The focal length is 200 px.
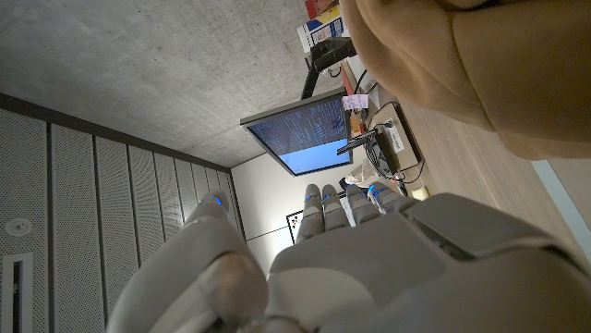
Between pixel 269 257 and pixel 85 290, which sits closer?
pixel 85 290

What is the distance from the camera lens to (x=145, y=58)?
1076mm

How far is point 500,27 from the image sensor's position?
3.81 inches

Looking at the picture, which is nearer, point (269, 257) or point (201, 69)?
point (201, 69)

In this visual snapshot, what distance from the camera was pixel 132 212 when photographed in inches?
55.70

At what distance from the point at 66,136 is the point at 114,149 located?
25.8 centimetres

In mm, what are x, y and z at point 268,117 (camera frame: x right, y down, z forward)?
(-96, -186, 695)

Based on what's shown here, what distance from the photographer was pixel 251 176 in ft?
8.58

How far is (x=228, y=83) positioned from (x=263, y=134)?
0.80 metres

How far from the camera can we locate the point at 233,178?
2.68 m

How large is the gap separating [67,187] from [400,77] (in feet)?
5.47

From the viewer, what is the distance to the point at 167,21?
944 mm

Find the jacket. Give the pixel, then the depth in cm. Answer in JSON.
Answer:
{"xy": [480, 64], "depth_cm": 10.7}

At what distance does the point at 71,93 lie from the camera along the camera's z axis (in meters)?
1.14

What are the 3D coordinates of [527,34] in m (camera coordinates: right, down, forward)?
(0.103, -0.058, 0.092)

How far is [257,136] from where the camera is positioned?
807 mm

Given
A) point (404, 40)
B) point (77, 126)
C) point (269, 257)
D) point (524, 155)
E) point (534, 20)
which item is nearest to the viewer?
point (534, 20)

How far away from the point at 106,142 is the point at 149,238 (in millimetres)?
673
